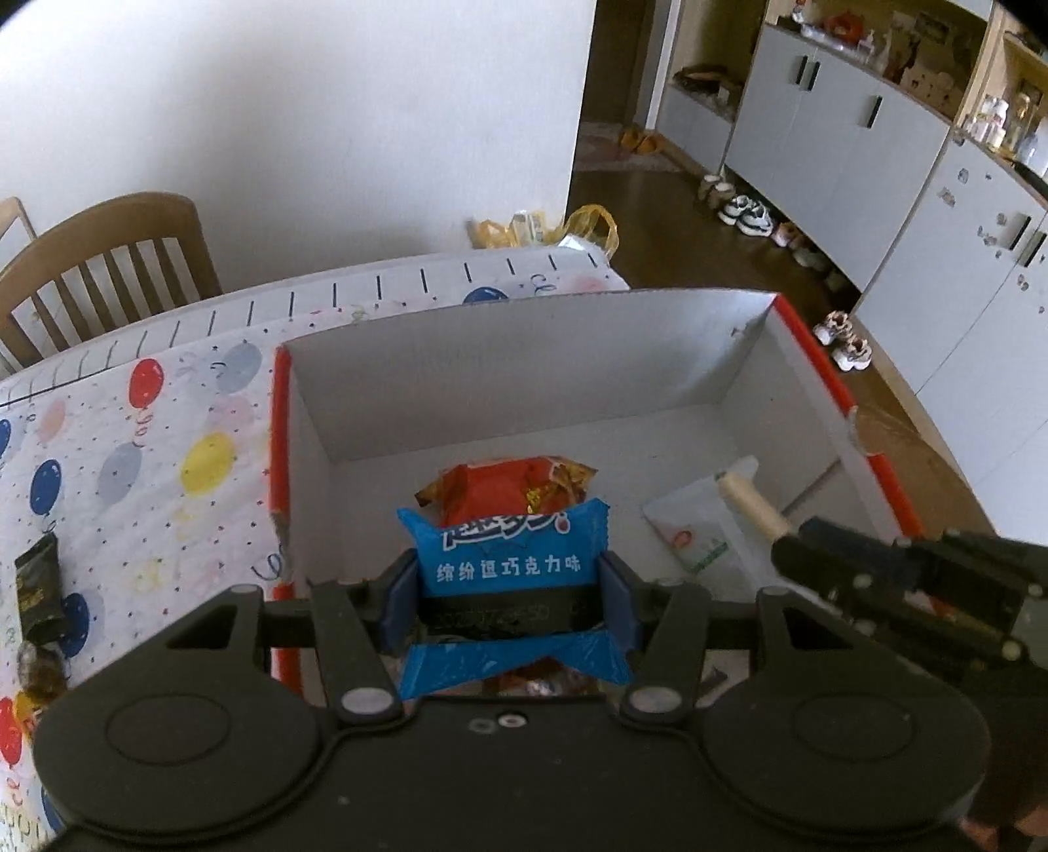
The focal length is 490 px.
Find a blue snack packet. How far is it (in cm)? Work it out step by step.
Location: (504, 551)
Endpoints: (418, 552), (607, 543)
Apparent size = √((607 − 418)² + (552 − 543)²) = 189 px
Real size ≈ 5.4 cm
Distance = focal length × real size / apparent size = 490 × 5.4 / 189 = 14.0 cm
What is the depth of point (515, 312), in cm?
23.0
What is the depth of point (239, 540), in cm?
25.8
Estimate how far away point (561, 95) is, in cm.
85.3
